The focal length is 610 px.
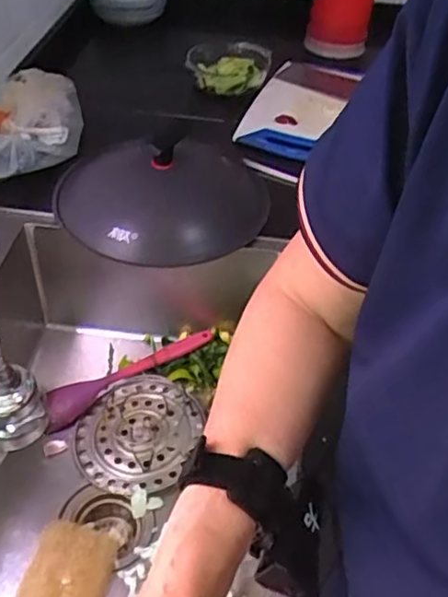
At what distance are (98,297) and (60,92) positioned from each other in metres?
0.31

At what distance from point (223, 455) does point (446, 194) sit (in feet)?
0.66

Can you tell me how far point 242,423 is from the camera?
0.38 meters

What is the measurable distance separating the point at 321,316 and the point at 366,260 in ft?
0.28

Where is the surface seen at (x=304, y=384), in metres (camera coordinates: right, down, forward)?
(0.051, 0.055, 0.393)

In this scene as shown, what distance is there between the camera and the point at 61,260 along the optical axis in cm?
86.6

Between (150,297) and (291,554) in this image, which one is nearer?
(291,554)

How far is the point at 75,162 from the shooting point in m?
0.89

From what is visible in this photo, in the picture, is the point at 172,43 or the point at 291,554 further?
the point at 172,43

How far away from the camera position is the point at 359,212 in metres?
0.32

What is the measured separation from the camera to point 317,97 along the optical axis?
1.04m

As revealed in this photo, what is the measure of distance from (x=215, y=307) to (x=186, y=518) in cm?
62.2

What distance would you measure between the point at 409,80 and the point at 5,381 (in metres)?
0.33

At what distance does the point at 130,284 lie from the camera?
0.90 metres

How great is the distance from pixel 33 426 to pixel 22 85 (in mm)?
587

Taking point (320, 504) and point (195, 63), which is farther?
point (195, 63)

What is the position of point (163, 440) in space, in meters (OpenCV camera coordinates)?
(-0.078, 0.181, 0.786)

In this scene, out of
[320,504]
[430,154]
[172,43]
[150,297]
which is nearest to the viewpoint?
[430,154]

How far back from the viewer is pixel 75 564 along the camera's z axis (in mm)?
664

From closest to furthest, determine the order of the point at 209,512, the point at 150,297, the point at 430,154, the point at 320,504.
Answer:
1. the point at 430,154
2. the point at 209,512
3. the point at 320,504
4. the point at 150,297

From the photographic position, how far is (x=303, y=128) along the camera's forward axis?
1010mm

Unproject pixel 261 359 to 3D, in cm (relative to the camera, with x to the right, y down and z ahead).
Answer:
(2.4, 3.9, 39.5)

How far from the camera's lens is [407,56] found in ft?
0.85
